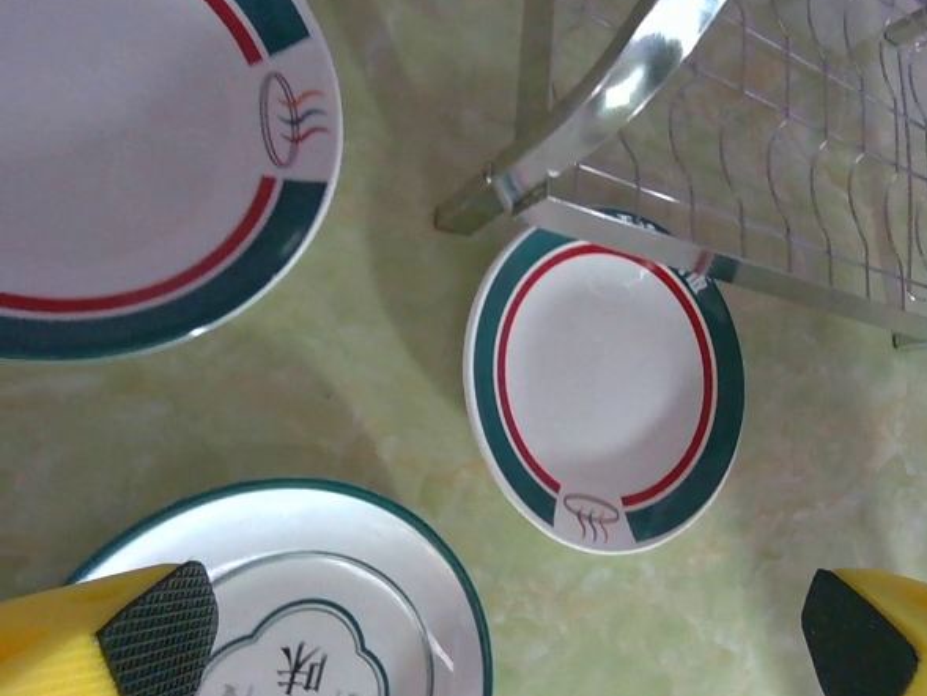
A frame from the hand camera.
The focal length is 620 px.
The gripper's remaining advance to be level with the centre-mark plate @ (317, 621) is 9.9 cm.
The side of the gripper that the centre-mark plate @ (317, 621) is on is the left.
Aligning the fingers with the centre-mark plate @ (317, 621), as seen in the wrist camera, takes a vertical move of 14.1 cm down.
